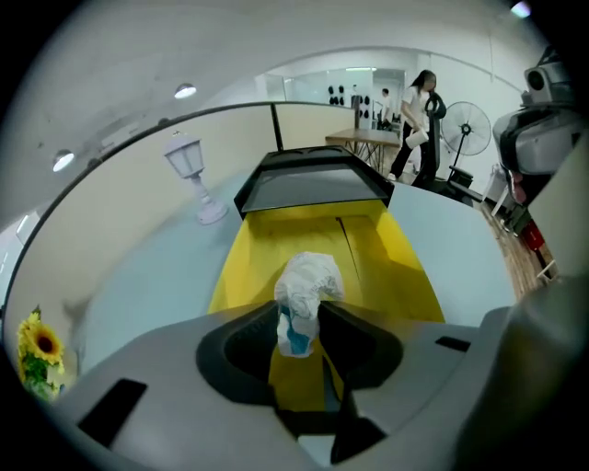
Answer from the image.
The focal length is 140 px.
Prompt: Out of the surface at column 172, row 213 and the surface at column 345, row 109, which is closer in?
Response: Between the surface at column 172, row 213 and the surface at column 345, row 109, the one that comes first in depth is the surface at column 172, row 213.

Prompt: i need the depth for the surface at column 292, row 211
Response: In this image, the depth of the surface at column 292, row 211 is roughly 208 millimetres.

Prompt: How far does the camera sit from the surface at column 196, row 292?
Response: The range from the camera to the surface at column 196, row 292 is 171 millimetres.

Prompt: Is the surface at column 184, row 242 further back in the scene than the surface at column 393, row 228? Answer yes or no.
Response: yes

